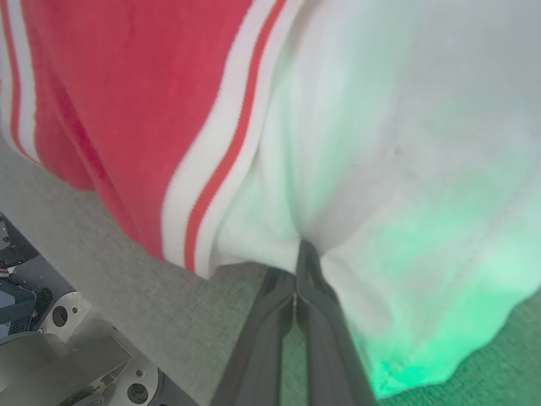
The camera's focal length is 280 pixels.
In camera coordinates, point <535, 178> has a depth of 0.063 m.
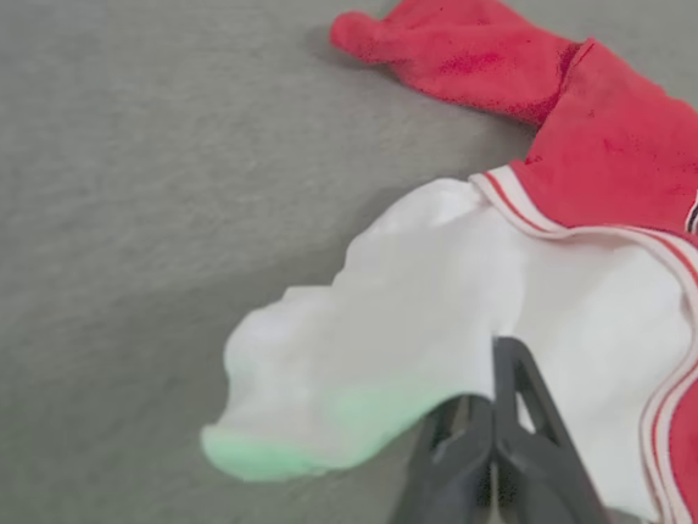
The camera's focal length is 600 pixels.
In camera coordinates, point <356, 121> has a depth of 0.293 m.
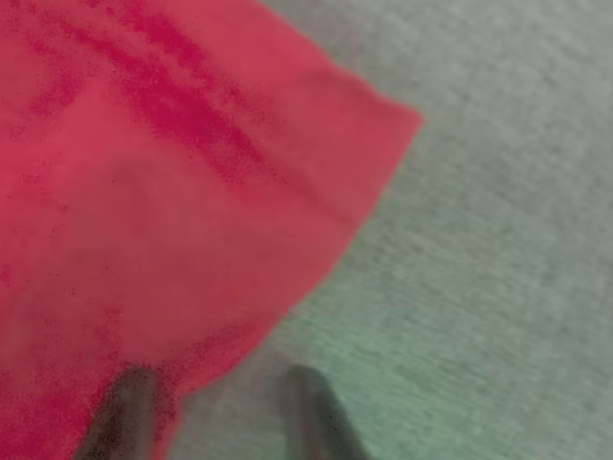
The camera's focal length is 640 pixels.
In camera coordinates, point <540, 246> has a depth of 0.121 m.
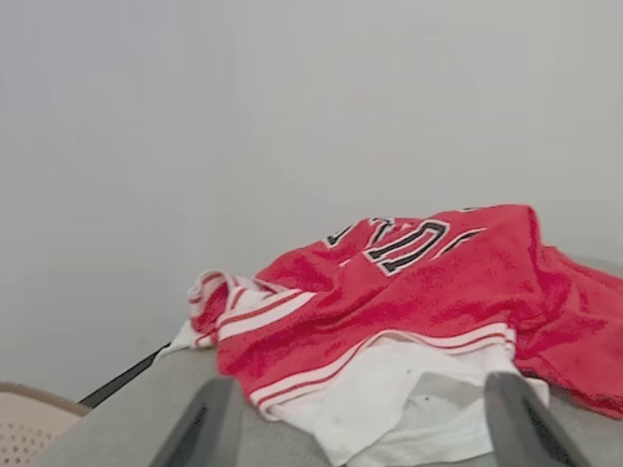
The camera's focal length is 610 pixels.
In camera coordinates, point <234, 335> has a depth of 0.380 m.
